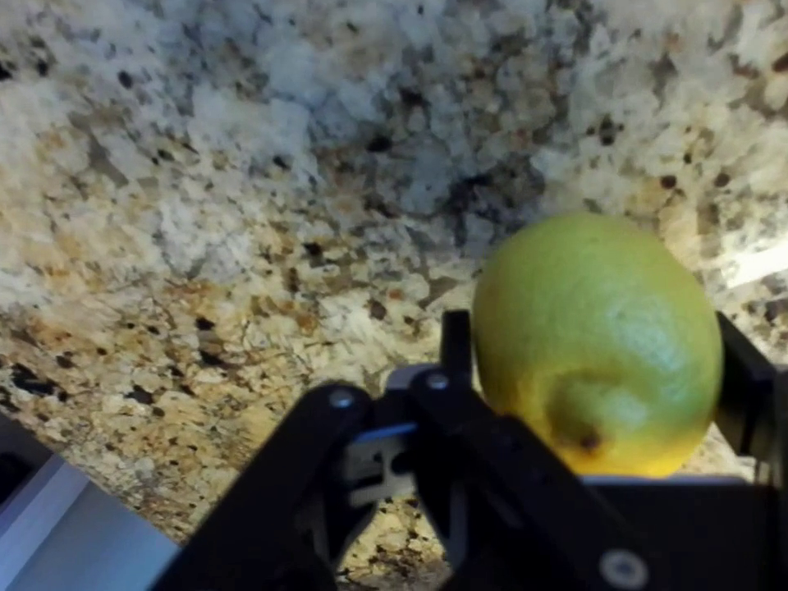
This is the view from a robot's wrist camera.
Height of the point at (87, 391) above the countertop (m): 0.00
